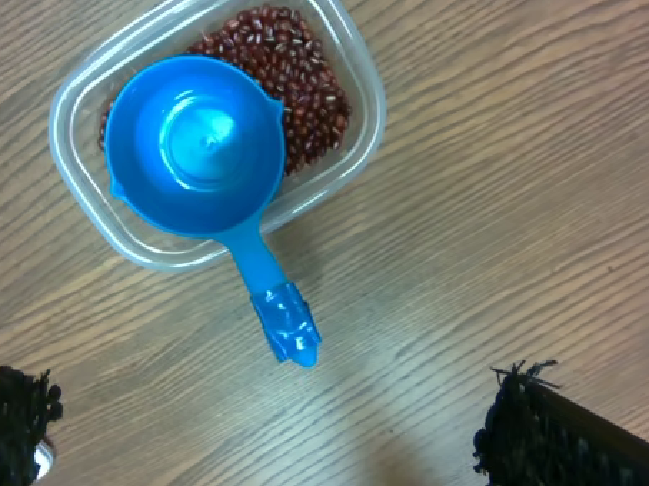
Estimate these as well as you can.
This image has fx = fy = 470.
camera depth of the bright blue scoop at (195, 143) - 265 millimetres.
jaw tip to the bowl at (156, 37) distance - 184 millimetres.
the bright blue scoop at (195, 143) L-R distance from jaws - Left 45 millimetres.
